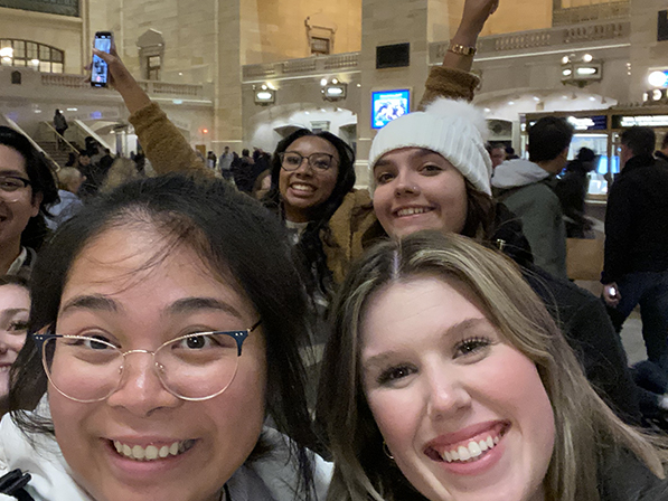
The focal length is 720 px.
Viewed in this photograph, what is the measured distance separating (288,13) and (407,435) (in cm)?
2601

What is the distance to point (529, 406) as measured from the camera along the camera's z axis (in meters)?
1.38

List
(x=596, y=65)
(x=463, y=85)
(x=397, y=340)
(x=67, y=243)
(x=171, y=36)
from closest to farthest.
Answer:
(x=67, y=243)
(x=397, y=340)
(x=463, y=85)
(x=596, y=65)
(x=171, y=36)

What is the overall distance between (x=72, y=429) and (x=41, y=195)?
181cm

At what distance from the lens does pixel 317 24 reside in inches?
1069

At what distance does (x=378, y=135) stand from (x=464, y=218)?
0.39m

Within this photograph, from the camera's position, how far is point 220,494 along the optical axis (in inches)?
49.4

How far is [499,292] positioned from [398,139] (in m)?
0.99

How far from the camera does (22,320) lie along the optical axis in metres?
1.83

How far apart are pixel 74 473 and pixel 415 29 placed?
66.2 ft

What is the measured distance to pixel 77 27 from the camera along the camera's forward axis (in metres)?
30.0

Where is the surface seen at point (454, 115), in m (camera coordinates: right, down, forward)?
(0.39, -0.45, 2.46)

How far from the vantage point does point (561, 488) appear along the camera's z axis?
146 cm

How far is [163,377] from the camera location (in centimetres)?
104

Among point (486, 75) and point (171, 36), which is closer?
point (486, 75)

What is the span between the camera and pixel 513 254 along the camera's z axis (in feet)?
7.88

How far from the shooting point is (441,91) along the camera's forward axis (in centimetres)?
284

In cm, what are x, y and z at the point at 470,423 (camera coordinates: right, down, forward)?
(24, 31, 132)

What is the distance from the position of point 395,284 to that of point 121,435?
2.10ft

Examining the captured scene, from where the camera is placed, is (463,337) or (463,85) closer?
(463,337)

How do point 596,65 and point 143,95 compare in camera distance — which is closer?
point 143,95

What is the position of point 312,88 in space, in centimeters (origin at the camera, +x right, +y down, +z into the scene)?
(-71, -515, 2321)

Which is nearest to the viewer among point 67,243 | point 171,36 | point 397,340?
point 67,243
